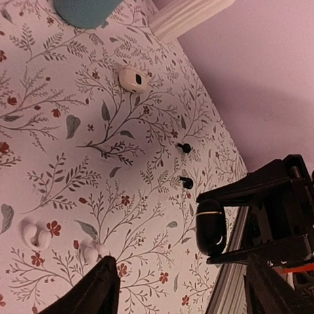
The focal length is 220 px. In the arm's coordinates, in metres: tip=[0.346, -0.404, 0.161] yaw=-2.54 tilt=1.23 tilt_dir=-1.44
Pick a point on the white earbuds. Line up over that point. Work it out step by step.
White earbuds: at (36, 233)
Going straight down, the gripper lands at: (54, 260)
Gap right in the picture ≈ -0.023 m
Gap up in the picture ≈ 0.021 m
Picture right, in the arm's axes = (cos(yaw), sin(yaw)) = (cos(-2.54), sin(-2.54)) = (-0.824, -0.566)
Picture up, in the arm's axes = (-sin(yaw), cos(yaw)) = (0.566, -0.824)
Move = gap right × picture right + gap up × picture up = -0.023 × (-0.824, -0.566) + 0.021 × (0.566, -0.824) = (0.031, -0.004) m
New position = tip + move = (0.346, -0.404) + (0.031, -0.004) = (0.377, -0.408) m
Length of the move = √(0.031² + (-0.004)²) = 0.031 m
Lined up before moving (within 0.02 m)? 0.031 ≥ 0.02, so no
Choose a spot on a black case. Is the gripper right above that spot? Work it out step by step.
Black case: at (211, 226)
Going straight down, the gripper lands at: (54, 260)
Gap right in the picture ≈ 0.052 m
Gap up in the picture ≈ 0.031 m
Picture right, in the arm's axes = (cos(yaw), sin(yaw)) = (cos(-2.54), sin(-2.54)) = (-0.824, -0.566)
Picture up, in the arm's axes = (-sin(yaw), cos(yaw)) = (0.566, -0.824)
Move = gap right × picture right + gap up × picture up = 0.052 × (-0.824, -0.566) + 0.031 × (0.566, -0.824) = (-0.025, -0.055) m
New position = tip + move = (0.346, -0.404) + (-0.025, -0.055) = (0.321, -0.459) m
Length of the move = √((-0.025)² + (-0.055)²) = 0.060 m
Lined up (within 0.02 m)? 0.060 ≥ 0.02, so no
